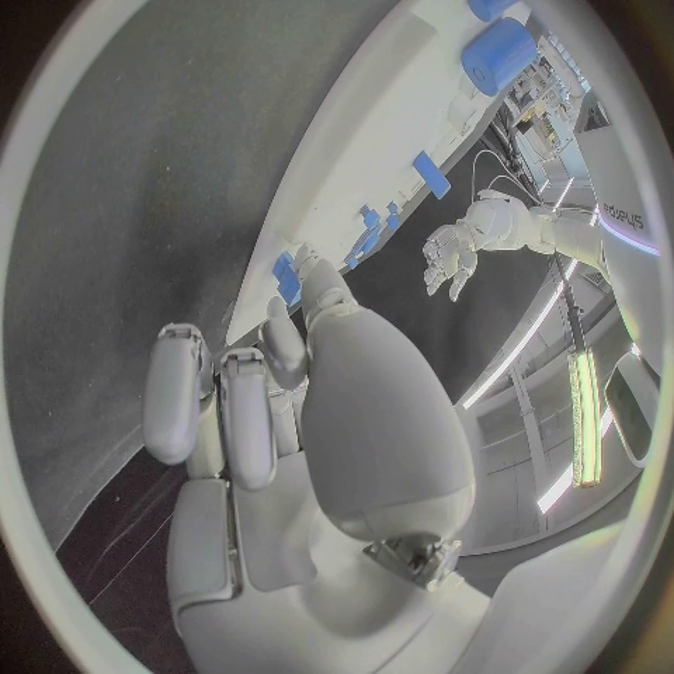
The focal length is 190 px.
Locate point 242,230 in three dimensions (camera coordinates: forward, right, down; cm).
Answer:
(8.2, -4.4, -4.2)

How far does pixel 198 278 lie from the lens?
0.258 ft

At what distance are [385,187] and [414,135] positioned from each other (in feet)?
0.165

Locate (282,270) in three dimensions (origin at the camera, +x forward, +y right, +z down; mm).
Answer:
(123, -32, -36)

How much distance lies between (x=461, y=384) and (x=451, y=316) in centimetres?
41.2

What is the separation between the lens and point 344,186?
0.091m

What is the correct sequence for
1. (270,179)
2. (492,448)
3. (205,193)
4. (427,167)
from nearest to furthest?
(205,193), (270,179), (427,167), (492,448)

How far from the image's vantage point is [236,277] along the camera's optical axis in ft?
0.356

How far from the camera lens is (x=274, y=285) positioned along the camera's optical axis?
15.7cm

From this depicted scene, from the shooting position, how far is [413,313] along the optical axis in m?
1.121

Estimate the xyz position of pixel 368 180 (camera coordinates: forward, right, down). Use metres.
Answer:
(0.105, 0.025, -0.081)

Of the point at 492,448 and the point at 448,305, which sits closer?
the point at 448,305

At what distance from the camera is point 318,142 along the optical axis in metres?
0.064

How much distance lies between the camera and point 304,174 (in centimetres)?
7.5

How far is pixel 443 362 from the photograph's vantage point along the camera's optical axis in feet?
3.764

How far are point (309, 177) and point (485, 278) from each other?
1405mm

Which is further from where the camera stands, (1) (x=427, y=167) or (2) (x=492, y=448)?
(2) (x=492, y=448)

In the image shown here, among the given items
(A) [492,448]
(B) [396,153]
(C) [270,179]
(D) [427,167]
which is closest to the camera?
(C) [270,179]

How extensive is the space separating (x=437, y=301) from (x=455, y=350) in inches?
12.14

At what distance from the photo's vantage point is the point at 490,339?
105.6 centimetres

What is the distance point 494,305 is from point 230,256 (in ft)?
4.951

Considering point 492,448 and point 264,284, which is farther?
point 492,448
